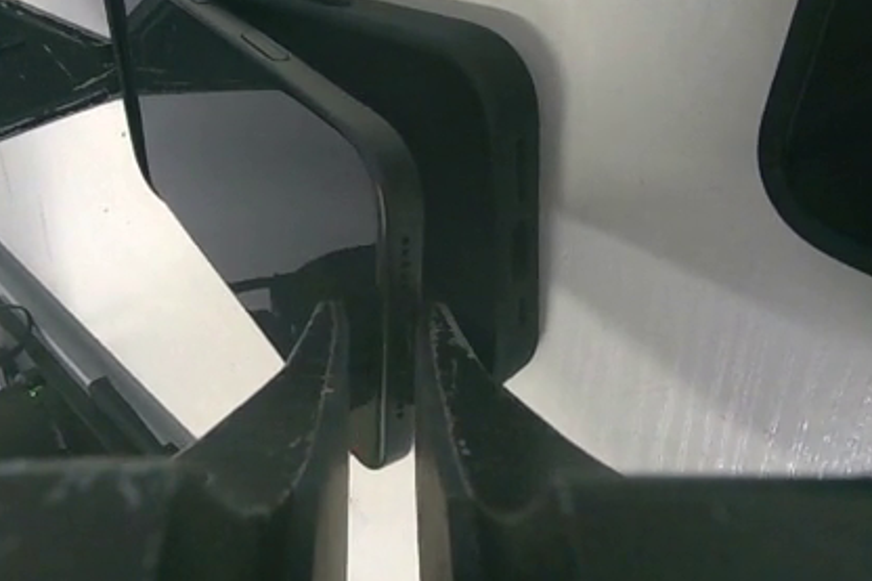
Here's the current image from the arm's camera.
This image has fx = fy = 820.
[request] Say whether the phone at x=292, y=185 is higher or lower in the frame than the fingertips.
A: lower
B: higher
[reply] B: higher
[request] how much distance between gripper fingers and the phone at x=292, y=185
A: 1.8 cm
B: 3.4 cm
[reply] B: 3.4 cm
